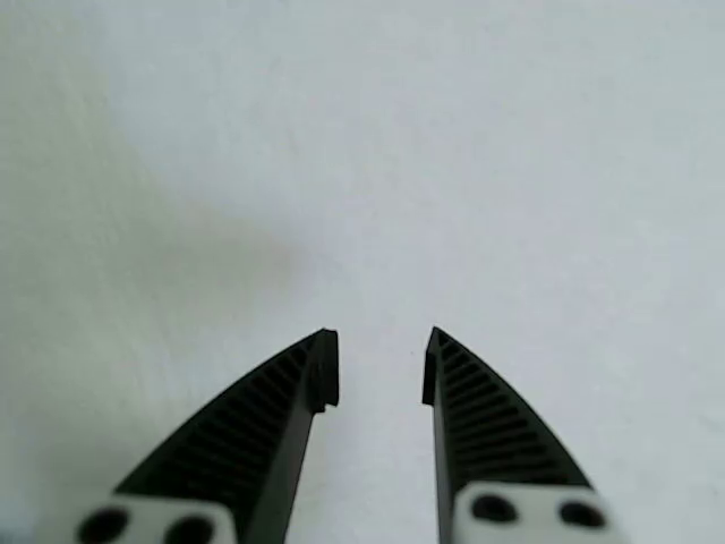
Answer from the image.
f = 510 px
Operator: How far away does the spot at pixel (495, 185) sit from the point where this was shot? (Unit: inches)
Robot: 6.7
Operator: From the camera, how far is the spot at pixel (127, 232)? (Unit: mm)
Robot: 182
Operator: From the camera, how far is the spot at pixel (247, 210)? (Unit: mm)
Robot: 177
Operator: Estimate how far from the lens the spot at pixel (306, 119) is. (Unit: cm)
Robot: 17.0
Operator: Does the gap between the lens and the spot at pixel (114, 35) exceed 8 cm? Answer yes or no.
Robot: Yes
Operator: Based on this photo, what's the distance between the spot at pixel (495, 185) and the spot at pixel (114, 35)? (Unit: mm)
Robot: 135
